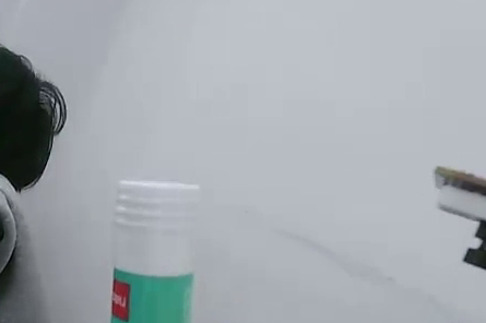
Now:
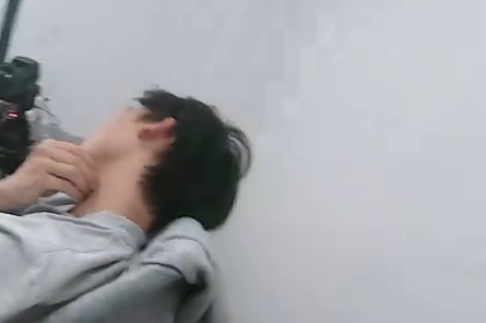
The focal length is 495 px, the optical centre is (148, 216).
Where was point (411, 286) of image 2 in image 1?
[219, 228]
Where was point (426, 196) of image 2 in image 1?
[228, 143]
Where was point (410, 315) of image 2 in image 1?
[219, 255]
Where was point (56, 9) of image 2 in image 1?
out of view
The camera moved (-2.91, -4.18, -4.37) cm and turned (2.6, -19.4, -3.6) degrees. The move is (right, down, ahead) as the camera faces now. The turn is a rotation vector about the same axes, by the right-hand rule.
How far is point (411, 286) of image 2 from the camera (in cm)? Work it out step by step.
Same point in image 1: (219, 228)
Lens distortion: small
Corrected for the turn = (219, 228) rotated by (-2.6, 19.4, 3.6) degrees = (405, 264)
Parallax in y = 264 - 286 = -22 px
Pixels from centre = 264 - 216 = 48 px
Depth = (focal length * move down - pixels from centre * move ahead) / parallax = (495 * (-4.18) - 48 * (-4.37)) / (-22) = (-2069.1 - (-209.76)) / (-22) = -1859.34 / (-22) = 84.5 cm
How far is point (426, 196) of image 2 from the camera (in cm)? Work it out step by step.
Same point in image 1: (228, 143)
Lens distortion: small
Corrected for the turn = (228, 143) rotated by (-2.6, 19.4, 3.6) degrees = (421, 170)
Parallax in y = 170 - 196 = -26 px
Pixels from centre = 170 - 216 = -46 px
Depth = (focal length * move down - pixels from centre * move ahead) / parallax = (495 * (-4.18) - (-46) * (-4.37)) / (-26) = (-2069.1 - 201.02) / (-26) = -2270.12 / (-26) = 87.3 cm
